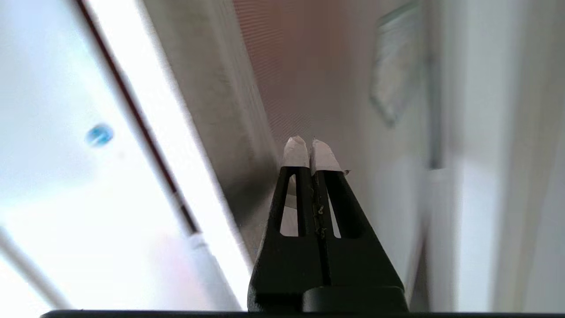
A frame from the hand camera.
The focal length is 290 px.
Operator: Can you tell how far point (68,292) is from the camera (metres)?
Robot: 1.000 metres
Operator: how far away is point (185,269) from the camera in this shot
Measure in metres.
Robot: 1.004 metres
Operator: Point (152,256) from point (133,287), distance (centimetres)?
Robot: 16.5 centimetres
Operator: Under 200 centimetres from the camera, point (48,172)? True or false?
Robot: True
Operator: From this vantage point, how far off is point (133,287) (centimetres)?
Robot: 101.9 centimetres
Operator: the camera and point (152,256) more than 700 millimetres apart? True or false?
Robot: True
